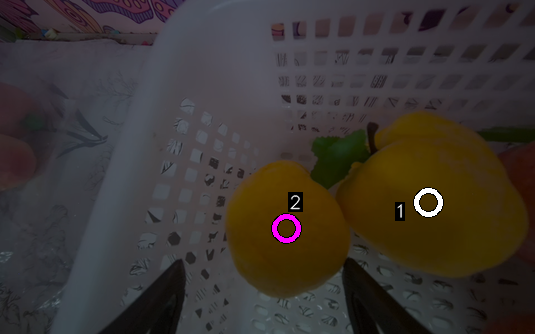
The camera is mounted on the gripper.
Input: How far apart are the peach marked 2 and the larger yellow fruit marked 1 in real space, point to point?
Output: ~57 millimeters
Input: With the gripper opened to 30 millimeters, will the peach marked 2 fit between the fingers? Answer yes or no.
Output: no
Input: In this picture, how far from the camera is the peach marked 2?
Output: ~85 millimeters
